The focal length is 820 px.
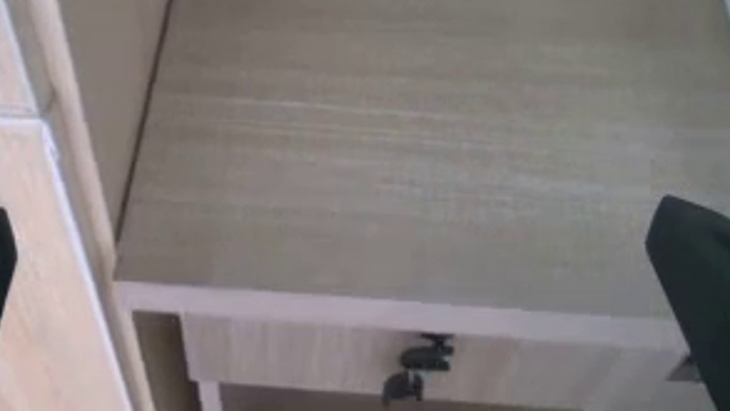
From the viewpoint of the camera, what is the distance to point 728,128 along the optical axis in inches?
20.63

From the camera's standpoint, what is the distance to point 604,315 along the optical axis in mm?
429

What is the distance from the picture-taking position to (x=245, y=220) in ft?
1.420

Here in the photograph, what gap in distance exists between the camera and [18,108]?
1.011ft

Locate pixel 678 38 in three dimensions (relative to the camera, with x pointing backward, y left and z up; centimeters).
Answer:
(-57.0, -19.9, 10.6)

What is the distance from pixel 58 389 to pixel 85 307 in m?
0.120

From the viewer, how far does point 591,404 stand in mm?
553

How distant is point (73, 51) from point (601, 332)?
29.2 centimetres

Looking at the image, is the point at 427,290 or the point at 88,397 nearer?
the point at 427,290

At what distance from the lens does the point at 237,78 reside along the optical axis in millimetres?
495

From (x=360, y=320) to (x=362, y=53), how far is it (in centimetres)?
18.3

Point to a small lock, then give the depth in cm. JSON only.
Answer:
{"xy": [414, 364], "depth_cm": 46.4}

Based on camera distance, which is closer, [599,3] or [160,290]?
[160,290]

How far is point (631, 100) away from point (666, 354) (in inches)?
6.05

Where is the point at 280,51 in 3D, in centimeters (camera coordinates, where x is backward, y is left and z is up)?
(-51.5, 5.5, 9.5)

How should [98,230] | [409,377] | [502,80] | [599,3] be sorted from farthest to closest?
[599,3] > [502,80] > [409,377] > [98,230]

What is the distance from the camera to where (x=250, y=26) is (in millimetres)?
526

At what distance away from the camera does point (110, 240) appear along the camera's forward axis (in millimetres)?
406
